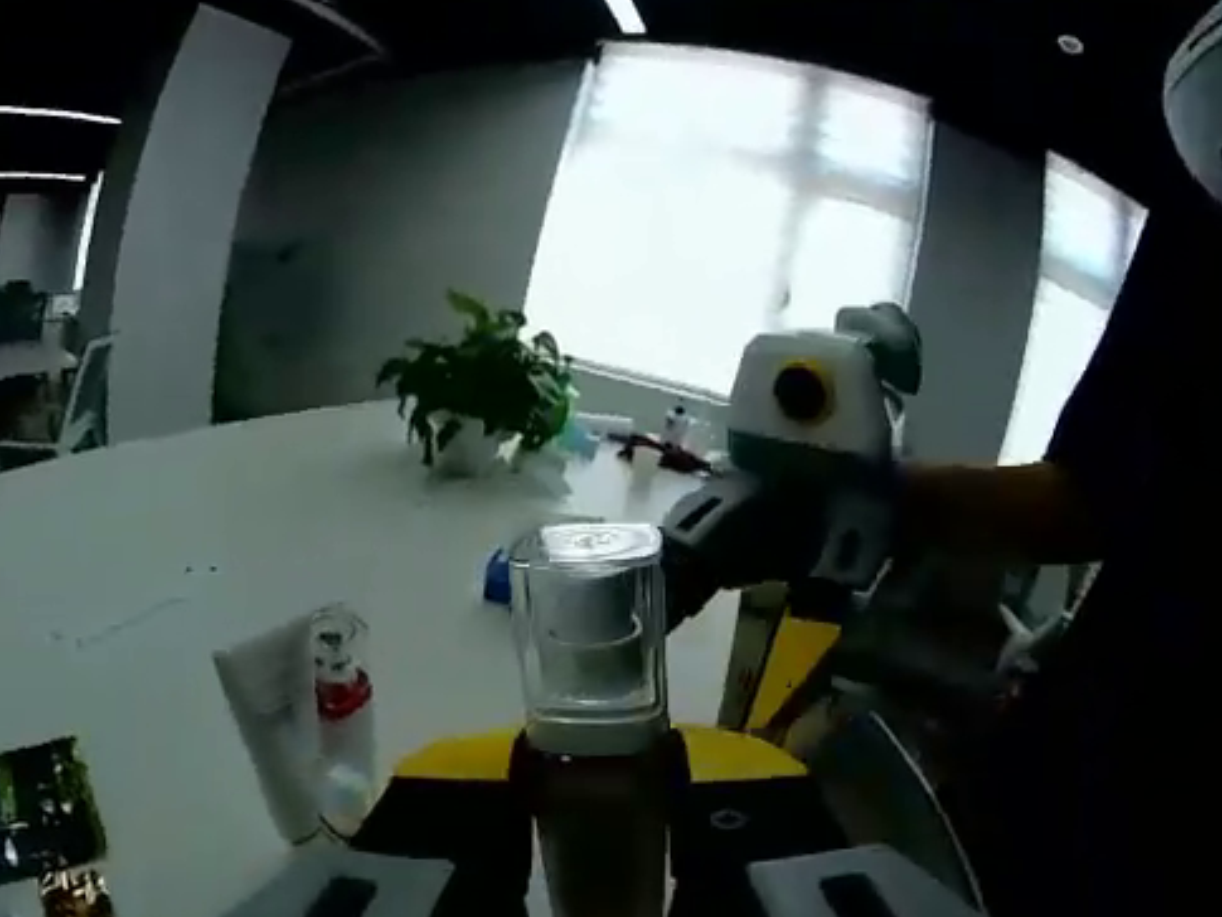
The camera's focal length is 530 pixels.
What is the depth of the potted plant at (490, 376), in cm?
107.4
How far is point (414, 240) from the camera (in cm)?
261.5
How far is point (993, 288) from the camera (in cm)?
187.6
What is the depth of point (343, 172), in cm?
264.2
